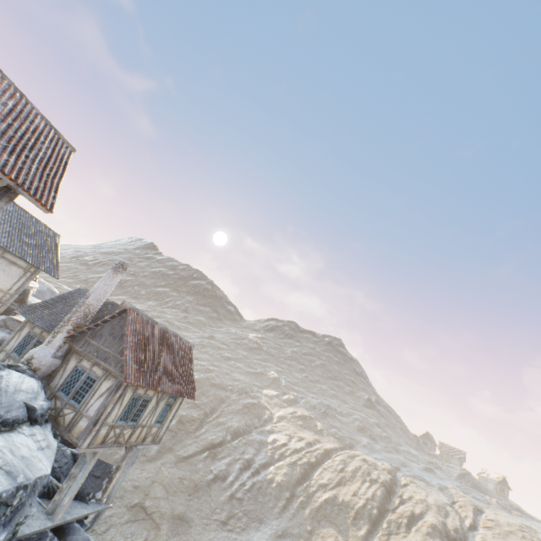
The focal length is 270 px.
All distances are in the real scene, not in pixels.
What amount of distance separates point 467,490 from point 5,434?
6968cm

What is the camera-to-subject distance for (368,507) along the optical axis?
32469 mm

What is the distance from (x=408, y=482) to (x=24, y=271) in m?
54.1

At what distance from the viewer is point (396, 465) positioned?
160 ft

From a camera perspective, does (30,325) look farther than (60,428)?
Yes

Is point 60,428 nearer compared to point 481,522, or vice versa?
point 60,428

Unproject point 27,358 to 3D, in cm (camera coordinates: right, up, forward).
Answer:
(-1177, -428, 1310)

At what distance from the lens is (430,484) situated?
42.9m

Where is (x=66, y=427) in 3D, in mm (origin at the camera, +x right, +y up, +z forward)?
(-9015, -6925, 11945)

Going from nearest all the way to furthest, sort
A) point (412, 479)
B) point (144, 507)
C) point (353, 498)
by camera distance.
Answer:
point (144, 507) → point (353, 498) → point (412, 479)

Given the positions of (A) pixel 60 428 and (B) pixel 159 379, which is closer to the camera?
(A) pixel 60 428

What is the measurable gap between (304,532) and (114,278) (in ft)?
105

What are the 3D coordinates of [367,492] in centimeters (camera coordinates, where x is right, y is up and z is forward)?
(1252, -2871, 3500)

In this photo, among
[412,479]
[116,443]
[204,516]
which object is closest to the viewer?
[116,443]

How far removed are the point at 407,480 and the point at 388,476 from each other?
4.12m

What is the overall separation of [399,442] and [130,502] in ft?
217

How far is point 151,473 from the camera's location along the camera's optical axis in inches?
1130

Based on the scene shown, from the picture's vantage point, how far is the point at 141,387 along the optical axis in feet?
45.0

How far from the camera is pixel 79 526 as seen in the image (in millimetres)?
12758

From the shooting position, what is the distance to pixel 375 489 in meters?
35.8

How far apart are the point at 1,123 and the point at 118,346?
972 centimetres

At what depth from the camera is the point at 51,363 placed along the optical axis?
1330 centimetres

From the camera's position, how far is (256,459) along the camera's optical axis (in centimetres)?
3644
